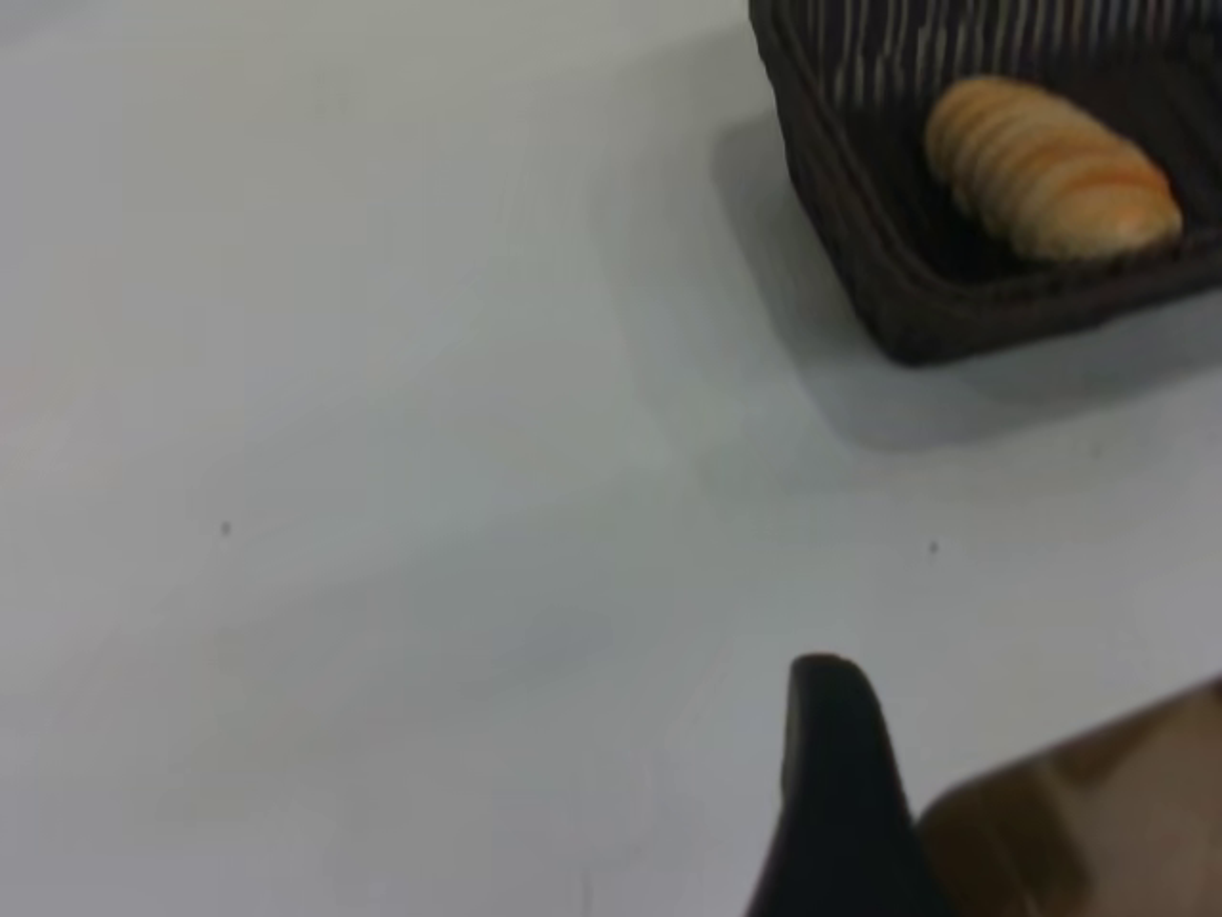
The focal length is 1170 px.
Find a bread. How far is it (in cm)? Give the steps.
Location: (1051, 170)
Opposite edges: (1008, 244), (1092, 116)
Size in pixels = sqrt((1092 - 1008)**2 + (244 - 116)**2) = 153 px
Actual size ~ 6.4 cm
Distance from the camera = focal length * actual size / size in pixels = 1170 * 6.4 / 153 = 48.9 cm
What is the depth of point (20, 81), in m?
0.613
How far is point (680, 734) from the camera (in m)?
0.458
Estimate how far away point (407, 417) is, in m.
0.523
